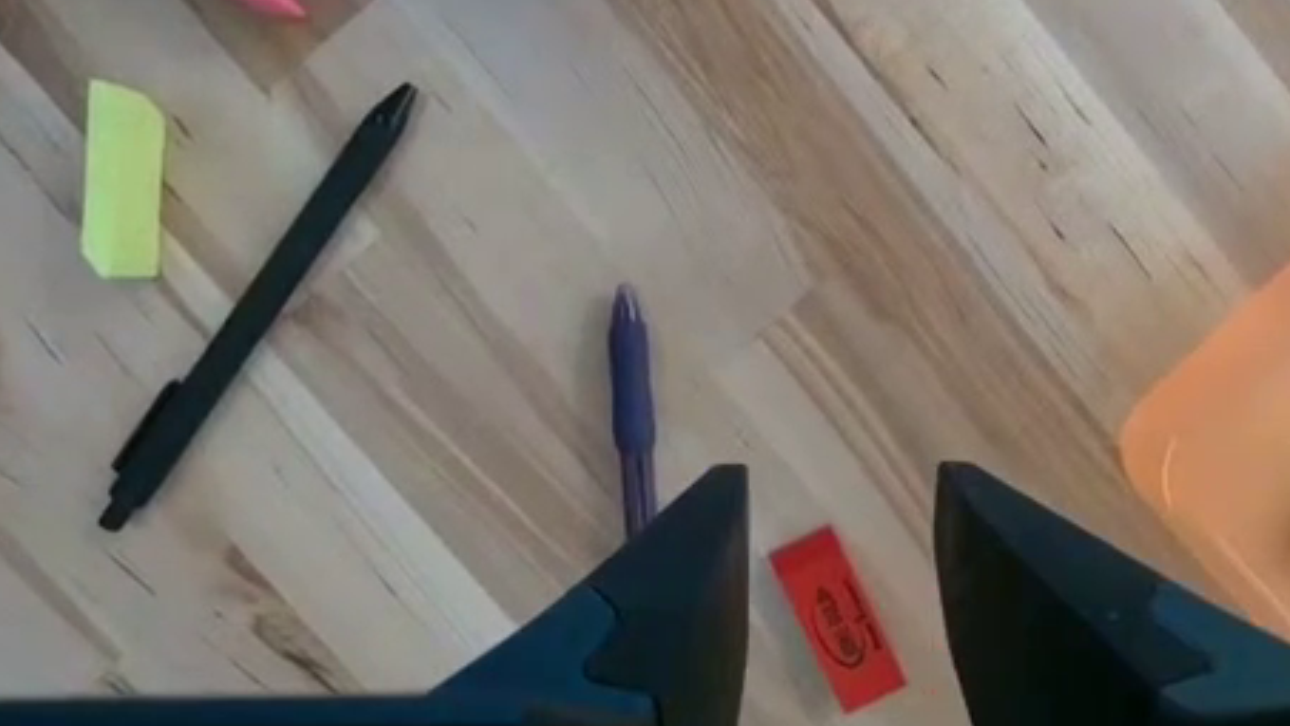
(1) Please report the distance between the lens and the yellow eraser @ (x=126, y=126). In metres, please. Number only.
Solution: 0.237
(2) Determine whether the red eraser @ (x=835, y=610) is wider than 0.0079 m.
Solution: Yes.
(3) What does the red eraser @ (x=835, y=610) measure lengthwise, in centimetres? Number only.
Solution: 5.0
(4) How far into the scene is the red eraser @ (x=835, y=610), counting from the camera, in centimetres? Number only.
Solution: 25.9
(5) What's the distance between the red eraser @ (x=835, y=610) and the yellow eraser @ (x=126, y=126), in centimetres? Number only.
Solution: 22.8
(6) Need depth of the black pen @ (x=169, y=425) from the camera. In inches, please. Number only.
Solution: 9.8
